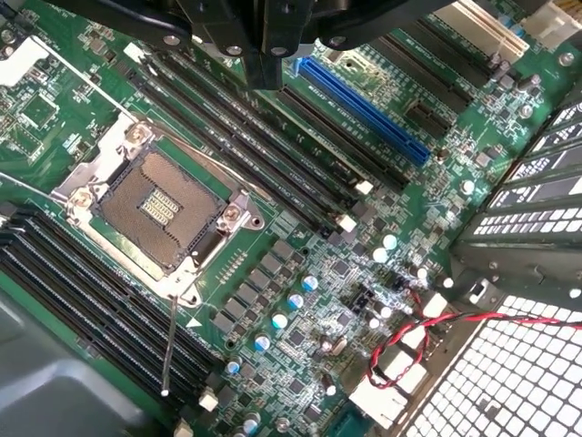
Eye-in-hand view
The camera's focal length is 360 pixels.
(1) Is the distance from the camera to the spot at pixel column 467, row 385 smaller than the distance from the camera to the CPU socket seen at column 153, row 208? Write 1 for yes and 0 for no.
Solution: 1
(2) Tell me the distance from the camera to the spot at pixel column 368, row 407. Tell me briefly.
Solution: About 17.1 cm from the camera.
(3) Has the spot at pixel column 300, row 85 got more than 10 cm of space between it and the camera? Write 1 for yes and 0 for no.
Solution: 1
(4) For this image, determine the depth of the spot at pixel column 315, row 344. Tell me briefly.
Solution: I'd estimate 20.2 cm.
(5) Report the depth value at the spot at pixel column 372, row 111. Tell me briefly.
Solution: It's roughly 20.2 cm from the lens.
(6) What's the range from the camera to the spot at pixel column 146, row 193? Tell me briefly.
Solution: The depth is 20.4 cm.
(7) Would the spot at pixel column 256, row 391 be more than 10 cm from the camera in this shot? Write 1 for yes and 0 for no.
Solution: 1
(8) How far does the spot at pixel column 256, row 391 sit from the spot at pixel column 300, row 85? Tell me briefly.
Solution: About 17.9 cm apart.
